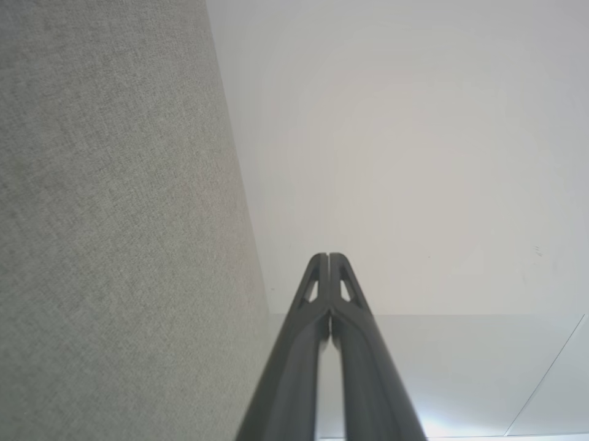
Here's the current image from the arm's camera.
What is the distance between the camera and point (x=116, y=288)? 18.9 cm
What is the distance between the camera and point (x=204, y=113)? 30.2 cm
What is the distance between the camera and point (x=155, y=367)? 22.4 cm
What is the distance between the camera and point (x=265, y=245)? 75.7 cm
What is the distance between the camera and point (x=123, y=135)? 19.0 cm
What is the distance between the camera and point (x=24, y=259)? 13.9 cm
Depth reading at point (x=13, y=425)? 13.6 cm
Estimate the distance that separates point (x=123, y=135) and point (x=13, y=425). 15.0 cm
